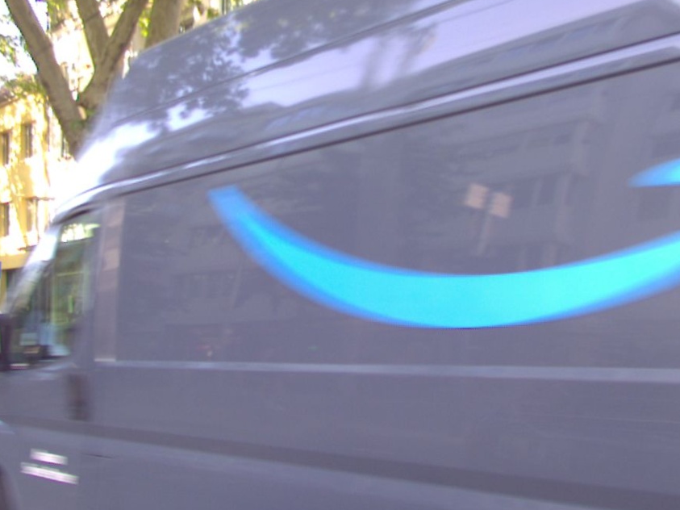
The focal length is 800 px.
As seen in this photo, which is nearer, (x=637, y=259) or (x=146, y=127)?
(x=637, y=259)

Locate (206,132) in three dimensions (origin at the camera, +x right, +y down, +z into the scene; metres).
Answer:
(-0.48, -0.43, 2.94)

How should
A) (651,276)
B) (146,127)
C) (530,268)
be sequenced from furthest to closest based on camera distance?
(146,127) > (530,268) > (651,276)

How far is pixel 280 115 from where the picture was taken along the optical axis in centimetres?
270

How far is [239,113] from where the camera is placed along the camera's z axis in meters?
2.87

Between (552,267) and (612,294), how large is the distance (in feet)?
0.57

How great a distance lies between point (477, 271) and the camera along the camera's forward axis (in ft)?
6.80

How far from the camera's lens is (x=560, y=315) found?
190cm

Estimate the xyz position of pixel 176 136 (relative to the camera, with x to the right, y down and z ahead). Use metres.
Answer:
(-0.62, -0.43, 3.09)

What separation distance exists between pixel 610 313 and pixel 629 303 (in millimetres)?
46

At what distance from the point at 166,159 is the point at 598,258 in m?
1.81

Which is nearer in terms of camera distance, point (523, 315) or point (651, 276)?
point (651, 276)

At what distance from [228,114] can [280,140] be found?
1.05 ft

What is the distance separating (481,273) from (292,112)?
959 mm

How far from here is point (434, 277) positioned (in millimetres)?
2150

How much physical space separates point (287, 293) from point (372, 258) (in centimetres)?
41

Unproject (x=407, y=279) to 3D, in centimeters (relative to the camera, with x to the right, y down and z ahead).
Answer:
(18, 7, 221)

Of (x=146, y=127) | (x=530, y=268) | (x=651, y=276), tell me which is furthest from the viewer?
(x=146, y=127)

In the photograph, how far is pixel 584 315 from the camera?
6.05 feet

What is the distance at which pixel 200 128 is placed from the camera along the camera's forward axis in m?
3.04

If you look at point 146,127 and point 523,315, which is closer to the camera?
point 523,315

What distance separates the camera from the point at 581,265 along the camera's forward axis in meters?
1.85

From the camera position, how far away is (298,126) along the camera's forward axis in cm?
261
